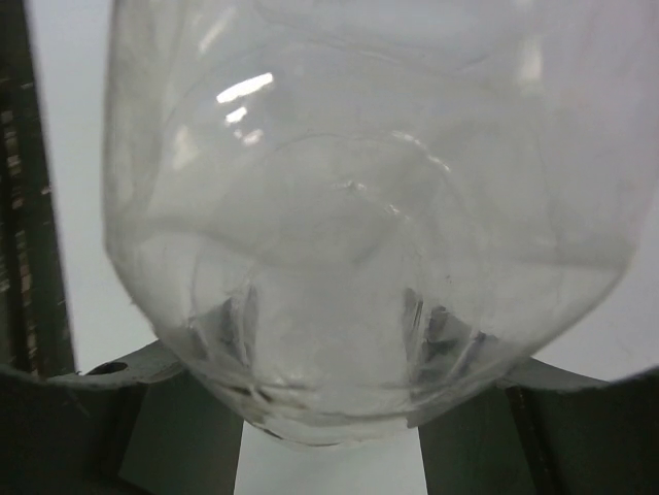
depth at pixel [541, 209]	388 millimetres
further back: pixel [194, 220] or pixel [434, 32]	Pixel [434, 32]
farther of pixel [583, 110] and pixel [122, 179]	Pixel [583, 110]
